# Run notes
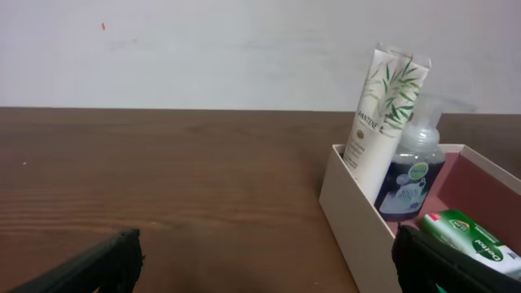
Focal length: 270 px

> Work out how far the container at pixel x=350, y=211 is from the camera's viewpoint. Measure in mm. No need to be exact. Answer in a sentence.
The z-distance from the camera to the container at pixel x=350, y=211 is 269 mm.
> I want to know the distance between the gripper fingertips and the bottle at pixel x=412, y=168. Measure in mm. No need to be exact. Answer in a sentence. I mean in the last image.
From the fingertips, the distance to the bottle at pixel x=412, y=168 comes to 266 mm.
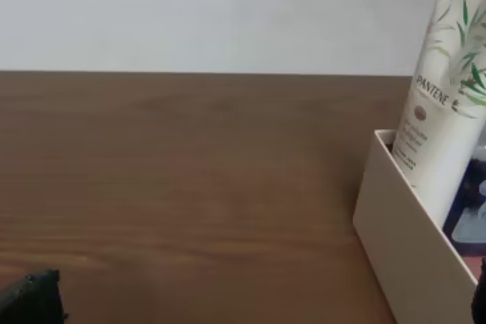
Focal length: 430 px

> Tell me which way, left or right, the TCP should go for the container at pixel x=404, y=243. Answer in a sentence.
The side of the gripper that the container at pixel x=404, y=243 is on is the right.
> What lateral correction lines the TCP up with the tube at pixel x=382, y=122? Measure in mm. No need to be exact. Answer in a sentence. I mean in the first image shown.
The lateral offset of the tube at pixel x=382, y=122 from the gripper fingertips is 112 mm right.
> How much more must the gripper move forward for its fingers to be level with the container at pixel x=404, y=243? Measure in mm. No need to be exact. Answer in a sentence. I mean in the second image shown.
Along the gripper's pointing direction, the container at pixel x=404, y=243 lies ahead of the fingertips by 142 mm.
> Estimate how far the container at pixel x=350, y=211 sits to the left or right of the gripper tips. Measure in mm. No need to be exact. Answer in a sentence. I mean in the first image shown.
The lateral move that lines the hand up with the container at pixel x=350, y=211 is 90 mm right.
